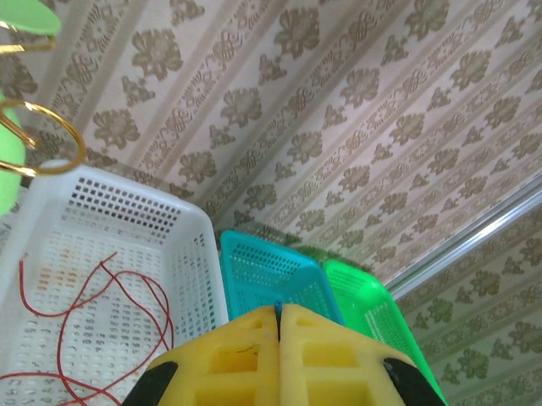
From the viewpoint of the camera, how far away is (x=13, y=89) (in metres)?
0.434

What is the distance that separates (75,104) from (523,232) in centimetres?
96.9

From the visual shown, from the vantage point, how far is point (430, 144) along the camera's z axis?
2.123 feet

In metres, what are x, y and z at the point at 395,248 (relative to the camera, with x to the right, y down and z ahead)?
(0.321, 0.118, 0.871)

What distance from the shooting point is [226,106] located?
20.18 inches

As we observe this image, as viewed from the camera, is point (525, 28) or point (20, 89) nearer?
point (20, 89)

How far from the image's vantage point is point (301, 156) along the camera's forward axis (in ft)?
1.988

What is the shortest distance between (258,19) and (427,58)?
0.279 metres

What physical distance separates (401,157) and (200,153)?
0.393 m

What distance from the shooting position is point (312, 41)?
469mm

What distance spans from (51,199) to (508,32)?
0.738 metres

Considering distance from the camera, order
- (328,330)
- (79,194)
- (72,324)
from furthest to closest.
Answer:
(79,194) → (72,324) → (328,330)

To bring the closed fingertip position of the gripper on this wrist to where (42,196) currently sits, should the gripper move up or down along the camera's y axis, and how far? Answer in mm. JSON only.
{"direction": "up", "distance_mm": 43}

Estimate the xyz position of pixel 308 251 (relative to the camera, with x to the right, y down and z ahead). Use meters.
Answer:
(0.085, 0.117, 0.805)

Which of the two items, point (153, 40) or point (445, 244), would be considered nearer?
point (153, 40)

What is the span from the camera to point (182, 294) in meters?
0.522

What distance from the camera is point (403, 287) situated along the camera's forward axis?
95.9cm

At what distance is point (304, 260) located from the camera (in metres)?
0.703

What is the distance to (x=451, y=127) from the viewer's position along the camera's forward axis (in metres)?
0.629

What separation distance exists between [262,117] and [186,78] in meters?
0.131

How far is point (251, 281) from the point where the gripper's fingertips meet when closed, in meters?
0.603

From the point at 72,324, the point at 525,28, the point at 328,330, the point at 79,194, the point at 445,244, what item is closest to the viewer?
the point at 328,330

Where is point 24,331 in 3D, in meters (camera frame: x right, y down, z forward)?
(-0.291, 0.149, 0.381)

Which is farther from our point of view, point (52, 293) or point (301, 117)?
point (301, 117)

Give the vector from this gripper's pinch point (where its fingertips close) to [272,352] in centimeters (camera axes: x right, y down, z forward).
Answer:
(-0.2, -0.4, -2.6)

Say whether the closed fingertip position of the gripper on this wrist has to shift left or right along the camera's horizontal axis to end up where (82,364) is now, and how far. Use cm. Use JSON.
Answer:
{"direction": "left", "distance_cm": 23.4}

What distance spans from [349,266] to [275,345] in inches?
31.06
